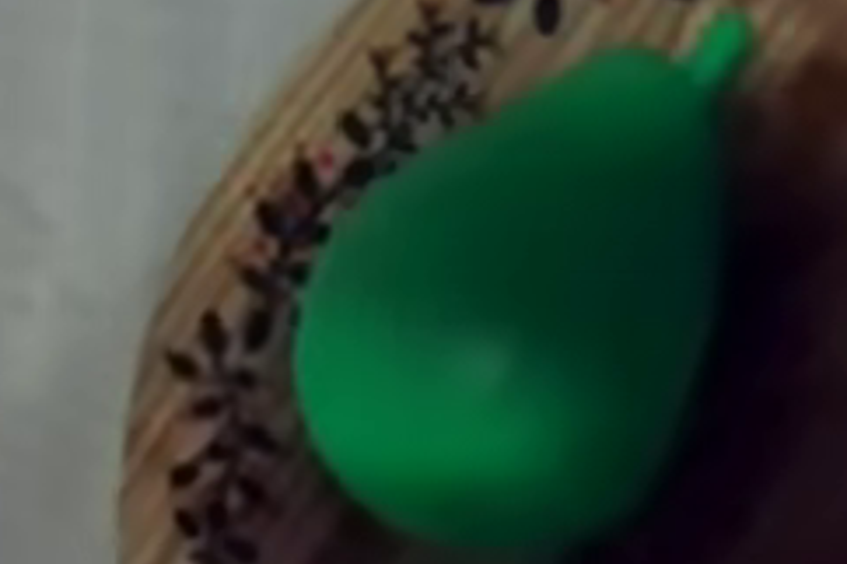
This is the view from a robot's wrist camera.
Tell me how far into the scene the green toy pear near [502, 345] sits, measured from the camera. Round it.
19 cm
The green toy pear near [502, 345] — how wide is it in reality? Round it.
6 cm
